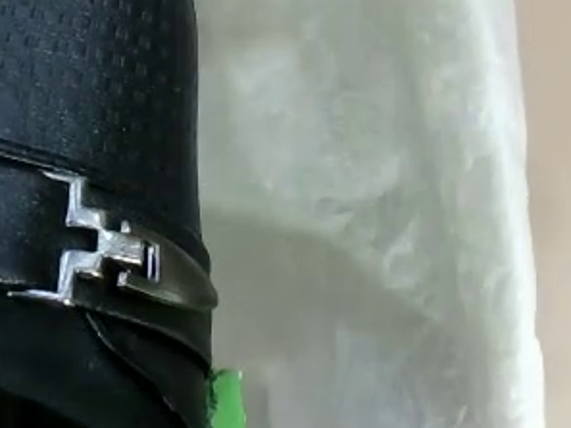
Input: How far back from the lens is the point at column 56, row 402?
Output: 8.8 centimeters
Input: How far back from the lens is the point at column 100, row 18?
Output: 11.2 centimeters
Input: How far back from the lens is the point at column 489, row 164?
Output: 14.4 centimeters
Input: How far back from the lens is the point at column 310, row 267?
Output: 28.0 centimeters
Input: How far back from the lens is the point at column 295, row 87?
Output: 25.7 centimeters
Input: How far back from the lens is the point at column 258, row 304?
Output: 28.4 centimeters
